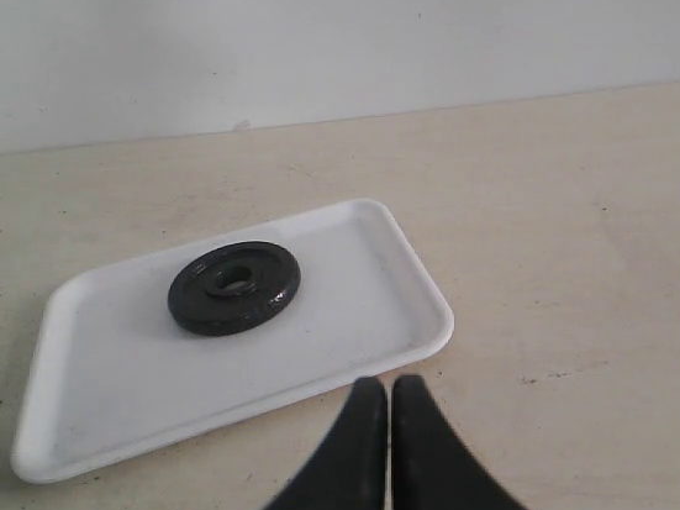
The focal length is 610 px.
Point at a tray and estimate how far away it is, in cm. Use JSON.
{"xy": [370, 342], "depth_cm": 38.3}
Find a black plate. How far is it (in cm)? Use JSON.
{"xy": [233, 287], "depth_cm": 44.4}
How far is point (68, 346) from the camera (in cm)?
41.9
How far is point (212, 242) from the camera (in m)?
0.488
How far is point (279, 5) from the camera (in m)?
0.597
